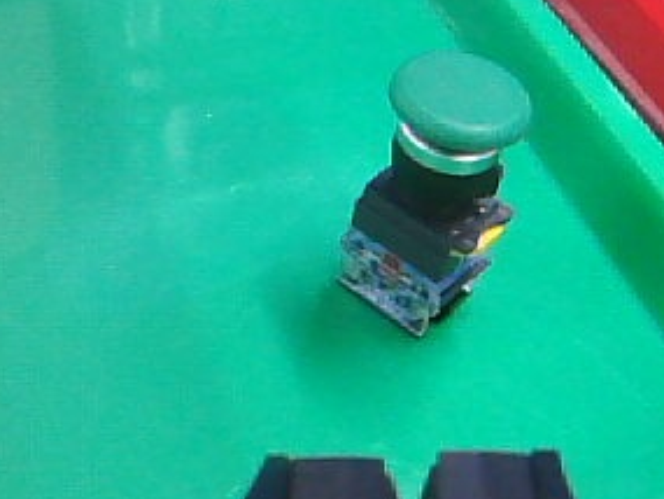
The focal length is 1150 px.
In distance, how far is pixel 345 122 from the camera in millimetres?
400

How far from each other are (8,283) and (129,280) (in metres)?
0.032

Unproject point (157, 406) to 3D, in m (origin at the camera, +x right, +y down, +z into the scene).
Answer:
(-0.045, 0.041, 0.300)

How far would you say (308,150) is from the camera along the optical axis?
0.386m

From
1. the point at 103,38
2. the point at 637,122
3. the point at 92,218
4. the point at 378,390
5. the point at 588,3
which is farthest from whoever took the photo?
the point at 588,3

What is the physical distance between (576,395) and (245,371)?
0.094 m

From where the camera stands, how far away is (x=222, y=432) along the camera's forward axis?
0.976 ft

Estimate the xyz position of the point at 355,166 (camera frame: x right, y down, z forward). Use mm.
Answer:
(8, -28, 384)

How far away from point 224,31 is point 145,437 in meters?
0.188

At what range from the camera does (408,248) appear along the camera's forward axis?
0.314 meters

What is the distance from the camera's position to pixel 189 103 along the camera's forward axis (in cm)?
39.5

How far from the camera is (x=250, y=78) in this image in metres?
0.411

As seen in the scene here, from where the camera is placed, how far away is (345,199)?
14.60 inches

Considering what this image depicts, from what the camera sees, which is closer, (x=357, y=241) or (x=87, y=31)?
(x=357, y=241)

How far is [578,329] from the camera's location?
344 millimetres

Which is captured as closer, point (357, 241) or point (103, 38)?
point (357, 241)

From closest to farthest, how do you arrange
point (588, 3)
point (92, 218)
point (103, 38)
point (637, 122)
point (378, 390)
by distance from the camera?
point (378, 390), point (92, 218), point (637, 122), point (103, 38), point (588, 3)

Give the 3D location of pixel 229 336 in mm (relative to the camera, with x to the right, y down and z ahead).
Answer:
(-28, 24, 321)

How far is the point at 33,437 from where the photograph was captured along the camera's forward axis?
11.30 inches

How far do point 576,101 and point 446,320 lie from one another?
0.100 m

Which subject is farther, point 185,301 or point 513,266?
point 513,266

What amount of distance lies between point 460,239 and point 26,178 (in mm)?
137

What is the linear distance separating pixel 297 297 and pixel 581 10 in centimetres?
22.2
